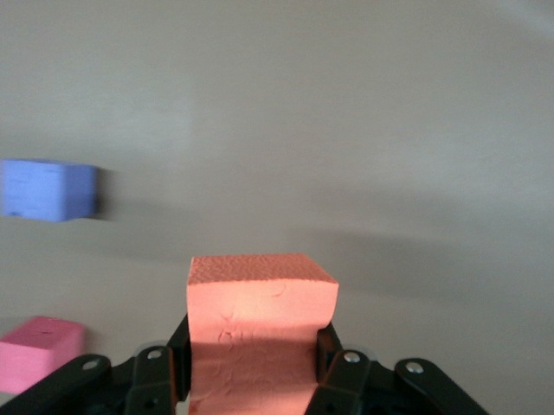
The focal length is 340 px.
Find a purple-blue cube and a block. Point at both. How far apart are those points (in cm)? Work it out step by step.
Purple-blue cube: at (53, 190), depth ≈ 33.4 cm
Block: at (39, 346), depth ≈ 36.5 cm
Offset across the image ≈ 17.3 cm
Depth offset = 36.5 - 33.4 = 3.1 cm
Total distance = √(offset across the image² + depth offset²) = √(17.3² + 3.1²) = 17.6 cm
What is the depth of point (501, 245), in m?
0.399
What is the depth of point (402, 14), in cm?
36.2
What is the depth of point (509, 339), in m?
0.416
